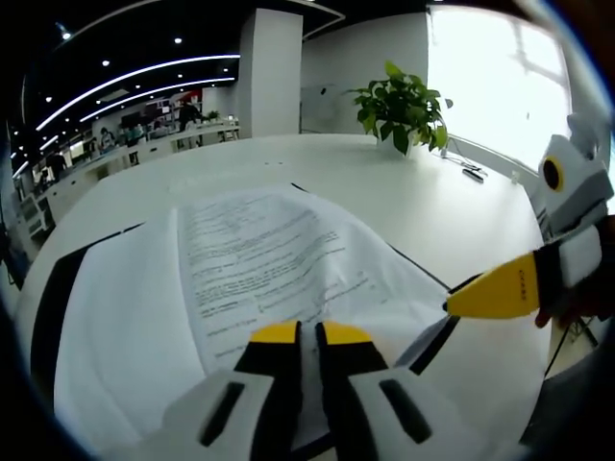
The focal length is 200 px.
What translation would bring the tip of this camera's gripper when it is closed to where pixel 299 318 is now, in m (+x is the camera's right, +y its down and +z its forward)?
(-0.010, -0.002, 0.006)

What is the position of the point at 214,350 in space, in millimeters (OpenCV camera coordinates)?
(-57, 73, 97)

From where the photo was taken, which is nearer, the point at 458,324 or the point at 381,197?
the point at 458,324

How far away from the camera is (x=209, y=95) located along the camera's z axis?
15.639 ft

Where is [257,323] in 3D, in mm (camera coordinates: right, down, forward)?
(-34, 59, 116)

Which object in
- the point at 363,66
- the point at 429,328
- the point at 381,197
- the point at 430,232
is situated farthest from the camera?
the point at 363,66

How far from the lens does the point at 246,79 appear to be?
2.10m

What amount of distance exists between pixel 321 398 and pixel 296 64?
10.569 ft

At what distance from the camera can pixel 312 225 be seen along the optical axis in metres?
0.21

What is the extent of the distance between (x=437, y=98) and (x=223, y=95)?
6775 millimetres

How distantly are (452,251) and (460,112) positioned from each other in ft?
7.41

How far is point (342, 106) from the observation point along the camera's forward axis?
2584 mm

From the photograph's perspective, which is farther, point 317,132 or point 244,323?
point 317,132

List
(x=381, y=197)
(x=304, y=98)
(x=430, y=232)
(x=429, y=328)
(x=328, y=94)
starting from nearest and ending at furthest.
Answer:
(x=429, y=328)
(x=430, y=232)
(x=381, y=197)
(x=328, y=94)
(x=304, y=98)

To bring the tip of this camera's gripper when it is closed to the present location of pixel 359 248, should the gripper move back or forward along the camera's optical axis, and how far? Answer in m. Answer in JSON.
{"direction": "forward", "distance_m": 0.067}

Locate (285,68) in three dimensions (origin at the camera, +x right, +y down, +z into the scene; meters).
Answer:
(-0.330, -2.239, 2.131)

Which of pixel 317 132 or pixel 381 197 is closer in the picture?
pixel 381 197

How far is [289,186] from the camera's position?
0.32 metres

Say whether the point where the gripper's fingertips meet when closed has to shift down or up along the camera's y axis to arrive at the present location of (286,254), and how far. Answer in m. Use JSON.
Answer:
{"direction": "up", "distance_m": 0.038}

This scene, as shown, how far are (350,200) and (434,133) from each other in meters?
0.59

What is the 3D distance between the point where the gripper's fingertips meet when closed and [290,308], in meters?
0.02

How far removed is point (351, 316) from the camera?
122 mm

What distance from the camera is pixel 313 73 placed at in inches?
109.27

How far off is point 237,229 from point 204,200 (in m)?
0.10

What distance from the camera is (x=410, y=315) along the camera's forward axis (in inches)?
4.69

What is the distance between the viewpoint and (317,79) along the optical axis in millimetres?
2759

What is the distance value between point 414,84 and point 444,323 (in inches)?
30.42
